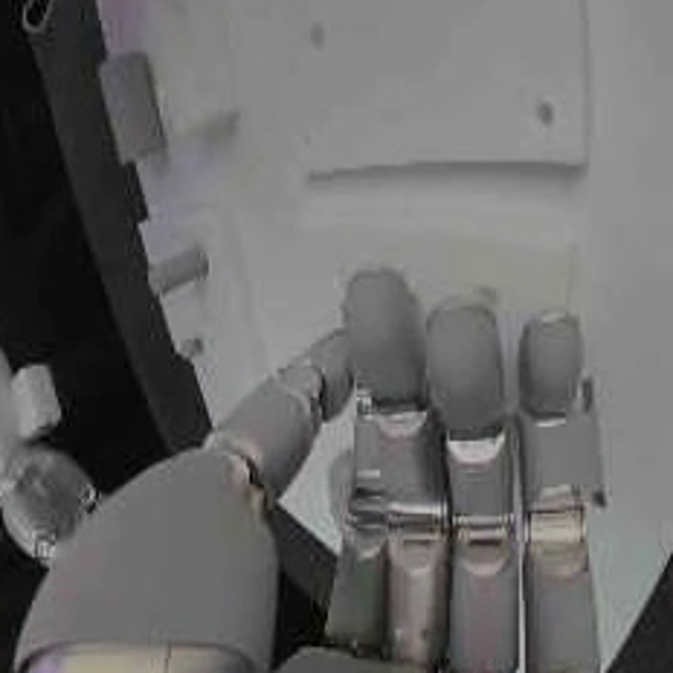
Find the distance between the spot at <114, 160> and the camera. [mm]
328 millimeters

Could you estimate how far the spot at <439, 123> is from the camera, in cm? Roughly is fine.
11 centimeters

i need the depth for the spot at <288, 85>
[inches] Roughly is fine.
6 inches

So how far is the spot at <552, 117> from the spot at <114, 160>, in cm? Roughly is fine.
36 centimeters

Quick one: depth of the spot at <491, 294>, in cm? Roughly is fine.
12 centimeters

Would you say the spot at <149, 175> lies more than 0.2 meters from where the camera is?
yes

